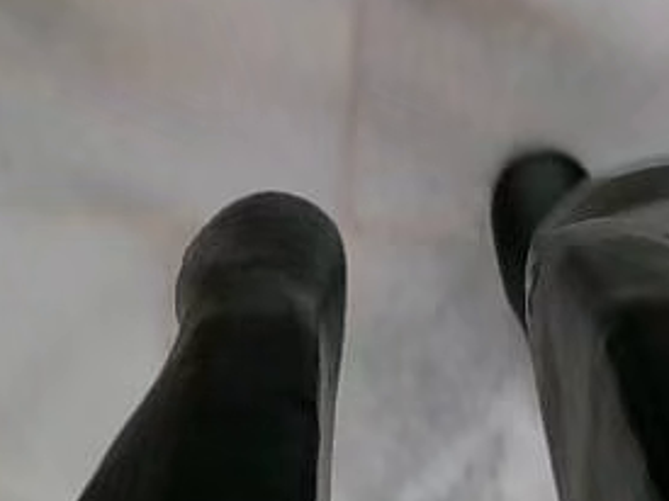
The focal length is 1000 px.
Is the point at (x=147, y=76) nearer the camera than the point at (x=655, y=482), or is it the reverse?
point at (x=655, y=482)
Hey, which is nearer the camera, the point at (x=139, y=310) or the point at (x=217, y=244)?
point at (x=217, y=244)
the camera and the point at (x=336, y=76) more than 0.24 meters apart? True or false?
true
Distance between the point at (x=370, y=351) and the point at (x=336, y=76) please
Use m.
0.173
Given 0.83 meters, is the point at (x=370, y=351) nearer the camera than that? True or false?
true
